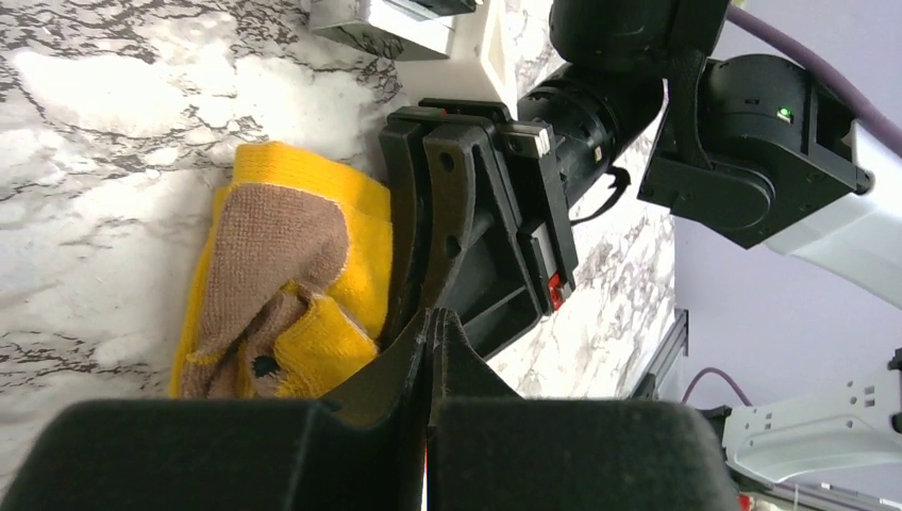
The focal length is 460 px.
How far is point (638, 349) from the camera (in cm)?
60.4
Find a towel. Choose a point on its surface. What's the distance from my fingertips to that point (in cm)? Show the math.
Where the fingertips would meet: at (432, 318), depth: about 14.9 cm
Towel: at (289, 286), depth: about 15.8 cm
Forward = object depth - fingertip depth = 15.8 - 14.9 = 0.9 cm
Right of the fingertips: about -5.0 cm
Down from the fingertips: about -1.0 cm
Distance = sqrt(forward^2 + right^2 + down^2) = sqrt(0.9^2 + (-5.0)^2 + (-1.0)^2) = 5.2 cm
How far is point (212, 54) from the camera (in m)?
0.155
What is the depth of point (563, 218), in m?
0.193
